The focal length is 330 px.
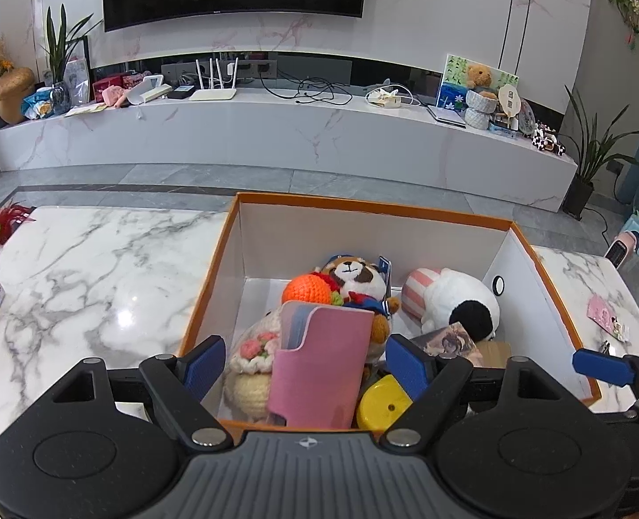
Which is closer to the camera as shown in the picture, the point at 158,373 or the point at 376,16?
the point at 158,373

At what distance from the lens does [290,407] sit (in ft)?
0.61

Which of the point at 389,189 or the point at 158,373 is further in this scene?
the point at 389,189

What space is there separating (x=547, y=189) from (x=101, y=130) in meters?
2.22

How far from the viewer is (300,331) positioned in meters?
0.19

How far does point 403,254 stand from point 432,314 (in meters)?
0.07

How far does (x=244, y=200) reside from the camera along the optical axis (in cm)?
29.9

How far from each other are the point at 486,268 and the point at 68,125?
182.5 centimetres

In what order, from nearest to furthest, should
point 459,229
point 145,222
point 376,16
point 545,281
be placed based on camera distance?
point 545,281 < point 459,229 < point 145,222 < point 376,16

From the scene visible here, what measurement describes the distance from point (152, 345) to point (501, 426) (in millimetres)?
318

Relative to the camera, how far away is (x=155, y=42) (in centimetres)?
119.6

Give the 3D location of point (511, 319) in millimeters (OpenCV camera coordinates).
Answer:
(203, 63, 303)

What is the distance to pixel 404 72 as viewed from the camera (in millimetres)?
1334

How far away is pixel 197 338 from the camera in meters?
0.20

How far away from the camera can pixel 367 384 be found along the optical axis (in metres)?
0.24

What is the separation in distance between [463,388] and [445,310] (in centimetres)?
21.0

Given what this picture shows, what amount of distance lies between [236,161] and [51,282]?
1.14m

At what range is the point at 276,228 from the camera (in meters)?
0.32

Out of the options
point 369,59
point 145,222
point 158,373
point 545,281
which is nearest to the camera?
point 158,373

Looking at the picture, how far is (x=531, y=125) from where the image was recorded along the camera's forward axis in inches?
51.20

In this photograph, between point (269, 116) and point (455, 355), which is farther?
point (269, 116)

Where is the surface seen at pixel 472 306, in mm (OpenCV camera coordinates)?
(131, 39, 259)

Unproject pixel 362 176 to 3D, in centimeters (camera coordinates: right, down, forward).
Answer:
(18.7, -36.2, 141.0)
